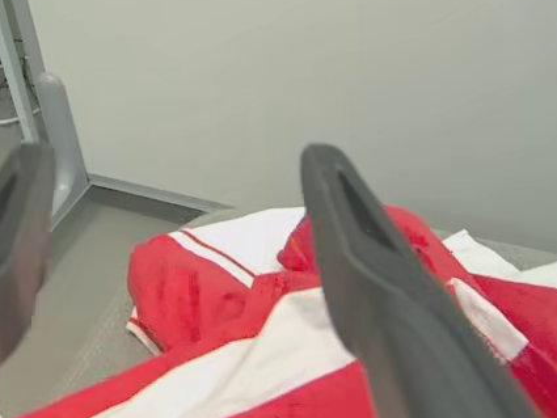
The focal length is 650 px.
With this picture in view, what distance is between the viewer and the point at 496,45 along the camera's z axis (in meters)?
0.599

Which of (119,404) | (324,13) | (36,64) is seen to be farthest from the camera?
(36,64)

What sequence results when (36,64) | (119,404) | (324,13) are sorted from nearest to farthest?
(119,404) < (324,13) < (36,64)

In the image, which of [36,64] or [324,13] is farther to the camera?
[36,64]

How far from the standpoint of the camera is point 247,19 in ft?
2.187

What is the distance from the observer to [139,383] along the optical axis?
0.927 ft

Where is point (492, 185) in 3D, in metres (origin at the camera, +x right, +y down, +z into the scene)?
(0.223, -0.027, 0.710)

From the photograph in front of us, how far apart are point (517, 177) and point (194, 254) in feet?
1.381

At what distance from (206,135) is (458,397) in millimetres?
756

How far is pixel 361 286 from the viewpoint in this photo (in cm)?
8.2

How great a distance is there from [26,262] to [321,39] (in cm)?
60.4

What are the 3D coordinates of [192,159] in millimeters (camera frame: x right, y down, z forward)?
(-116, -66, 849)

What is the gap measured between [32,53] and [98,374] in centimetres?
61.3

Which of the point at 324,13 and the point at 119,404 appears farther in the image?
the point at 324,13

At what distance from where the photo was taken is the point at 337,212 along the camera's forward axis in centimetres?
9.0

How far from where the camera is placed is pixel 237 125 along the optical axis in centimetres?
77.6

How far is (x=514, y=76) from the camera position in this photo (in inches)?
24.18

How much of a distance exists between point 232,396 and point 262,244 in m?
0.153

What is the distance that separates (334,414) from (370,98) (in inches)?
18.63

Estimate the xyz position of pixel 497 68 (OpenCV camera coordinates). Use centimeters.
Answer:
(20.4, -13.2, 61.4)

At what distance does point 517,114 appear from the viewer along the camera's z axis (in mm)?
641

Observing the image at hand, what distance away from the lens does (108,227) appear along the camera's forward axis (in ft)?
3.003

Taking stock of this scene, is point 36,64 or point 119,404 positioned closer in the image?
point 119,404
